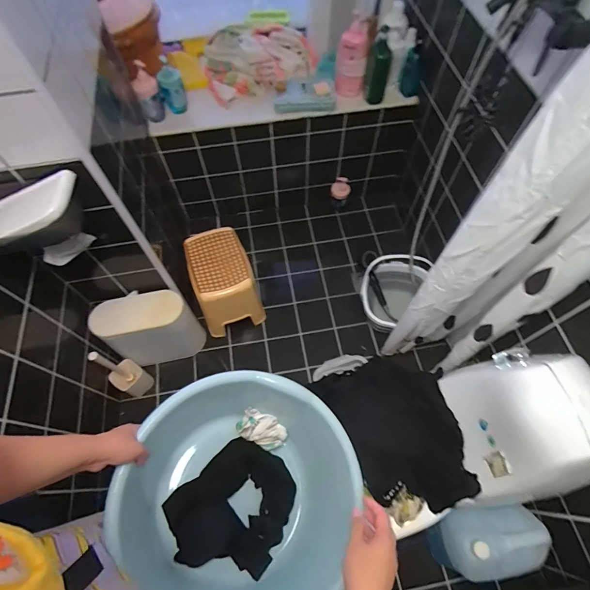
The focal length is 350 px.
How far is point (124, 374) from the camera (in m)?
1.194
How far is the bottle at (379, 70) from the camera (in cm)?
130.8
